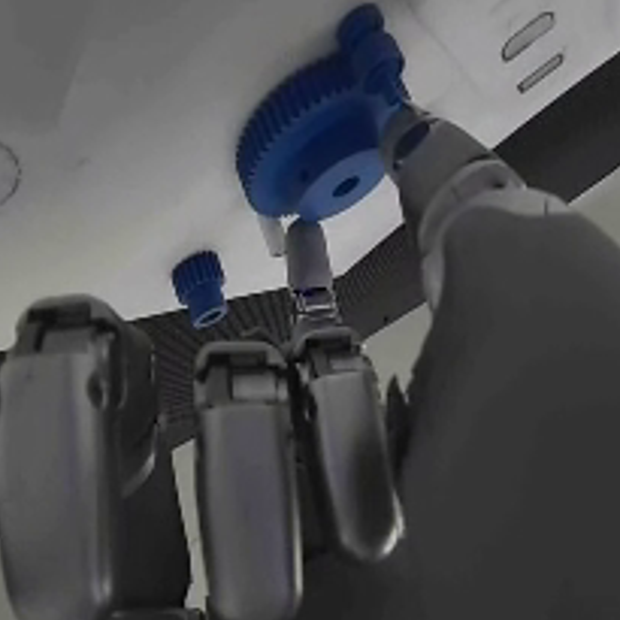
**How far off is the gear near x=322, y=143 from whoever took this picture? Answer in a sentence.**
Its depth is about 5.0 inches.

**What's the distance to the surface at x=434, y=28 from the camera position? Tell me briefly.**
Roughly 4.3 inches.

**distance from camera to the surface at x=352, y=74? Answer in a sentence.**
I'd say 4.5 inches.

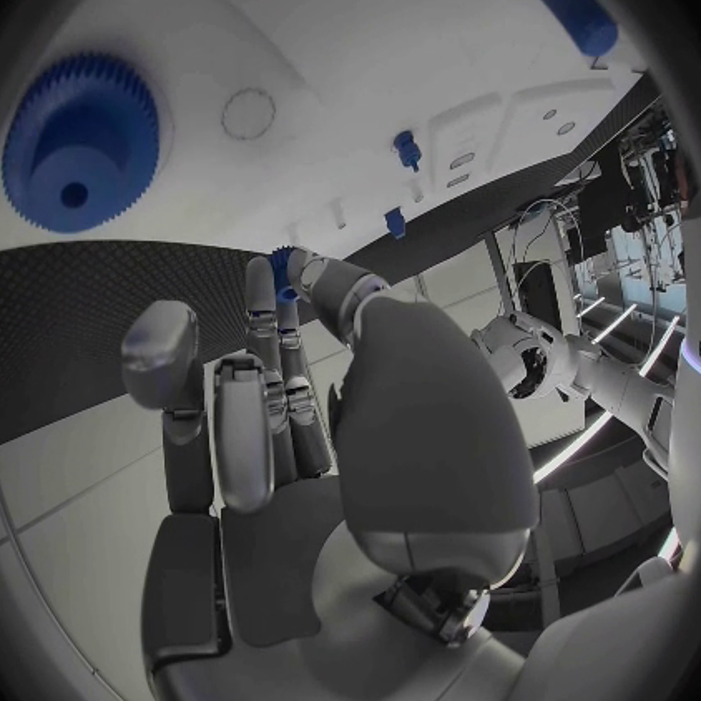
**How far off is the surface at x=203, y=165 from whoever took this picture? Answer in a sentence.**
Its depth is about 3.3 inches.

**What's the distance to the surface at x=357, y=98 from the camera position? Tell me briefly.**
Roughly 3.4 inches.

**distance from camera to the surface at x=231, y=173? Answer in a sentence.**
I'd say 3.9 inches.

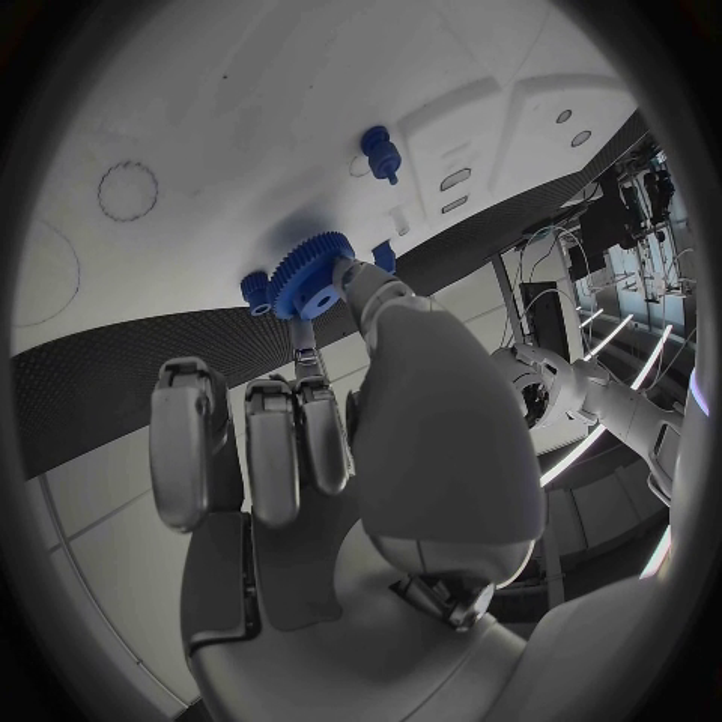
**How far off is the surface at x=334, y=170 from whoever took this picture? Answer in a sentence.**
Its depth is about 3.4 inches.

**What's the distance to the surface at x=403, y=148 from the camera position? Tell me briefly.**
Roughly 3.3 inches.

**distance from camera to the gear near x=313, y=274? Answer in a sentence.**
I'd say 4.9 inches.

